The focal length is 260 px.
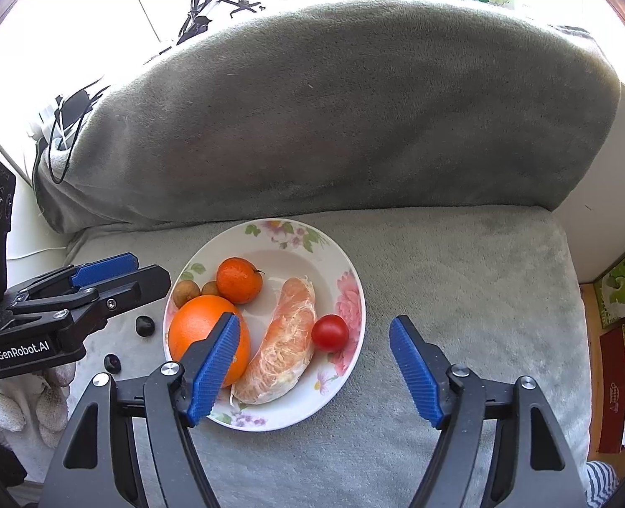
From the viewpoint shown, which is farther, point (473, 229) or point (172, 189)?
point (172, 189)

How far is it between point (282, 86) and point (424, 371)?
0.178 m

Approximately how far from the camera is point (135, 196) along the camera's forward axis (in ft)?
0.825

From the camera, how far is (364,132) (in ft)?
0.572

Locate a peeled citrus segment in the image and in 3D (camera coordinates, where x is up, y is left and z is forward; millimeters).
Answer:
(288, 343), at (-60, 16, 167)

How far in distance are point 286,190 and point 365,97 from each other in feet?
0.416

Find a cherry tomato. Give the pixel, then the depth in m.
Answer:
(330,332), 0.163 m

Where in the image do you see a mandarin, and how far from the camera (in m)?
(239, 280), 0.202 m

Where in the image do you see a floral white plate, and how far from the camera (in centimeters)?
(278, 234), 23.1 centimeters

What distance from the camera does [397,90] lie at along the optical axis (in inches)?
5.43

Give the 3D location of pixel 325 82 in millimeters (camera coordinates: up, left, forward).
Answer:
(112, -8, 142)

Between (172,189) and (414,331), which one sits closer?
(414,331)

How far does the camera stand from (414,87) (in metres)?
0.133

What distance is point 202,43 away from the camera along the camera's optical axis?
0.395ft

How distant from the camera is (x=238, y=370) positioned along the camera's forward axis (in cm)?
16.5

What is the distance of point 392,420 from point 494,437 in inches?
3.48

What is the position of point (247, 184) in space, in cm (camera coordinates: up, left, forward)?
(6.8, 6.4, 24.1)

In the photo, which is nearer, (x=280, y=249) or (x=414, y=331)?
(x=414, y=331)

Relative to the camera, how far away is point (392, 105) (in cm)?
14.9

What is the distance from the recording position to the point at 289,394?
0.539 feet

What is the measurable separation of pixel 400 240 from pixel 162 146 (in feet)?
0.751
